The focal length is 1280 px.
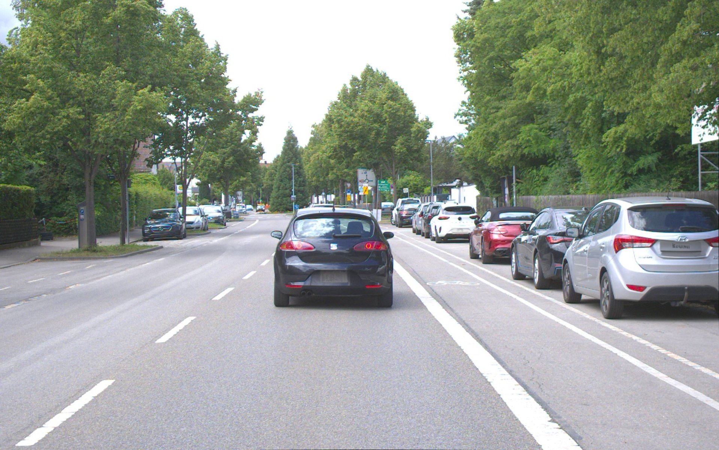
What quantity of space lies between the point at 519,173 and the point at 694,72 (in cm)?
4272

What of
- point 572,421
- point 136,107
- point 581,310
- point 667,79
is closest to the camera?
point 572,421

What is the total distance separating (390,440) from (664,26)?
16670 mm

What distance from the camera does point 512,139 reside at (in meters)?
56.2

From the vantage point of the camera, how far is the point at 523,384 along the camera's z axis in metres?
10.8

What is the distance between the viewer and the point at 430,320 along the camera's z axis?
16.8 meters

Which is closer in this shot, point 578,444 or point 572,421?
point 578,444

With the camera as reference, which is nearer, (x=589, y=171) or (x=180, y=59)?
(x=180, y=59)

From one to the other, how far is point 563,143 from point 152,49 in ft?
62.9

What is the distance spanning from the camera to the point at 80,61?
41300 mm

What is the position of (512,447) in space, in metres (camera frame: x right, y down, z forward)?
(0.98, 1.42, 8.13)

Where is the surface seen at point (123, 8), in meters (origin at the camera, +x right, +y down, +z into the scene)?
(-7.54, -6.77, 41.34)

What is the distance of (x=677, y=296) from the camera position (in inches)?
642

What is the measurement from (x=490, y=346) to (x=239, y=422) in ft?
16.8

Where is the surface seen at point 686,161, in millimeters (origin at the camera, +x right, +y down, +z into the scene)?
(9994, -1773, 38920)

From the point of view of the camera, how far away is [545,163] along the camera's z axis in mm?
56586

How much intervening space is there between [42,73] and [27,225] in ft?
27.5

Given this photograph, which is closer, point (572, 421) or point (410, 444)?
point (410, 444)

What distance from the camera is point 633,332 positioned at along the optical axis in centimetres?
1531

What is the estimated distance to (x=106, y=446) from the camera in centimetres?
806

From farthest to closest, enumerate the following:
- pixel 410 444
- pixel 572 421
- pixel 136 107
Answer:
pixel 136 107, pixel 572 421, pixel 410 444

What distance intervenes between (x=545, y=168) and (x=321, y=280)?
132ft

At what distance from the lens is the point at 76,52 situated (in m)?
40.9
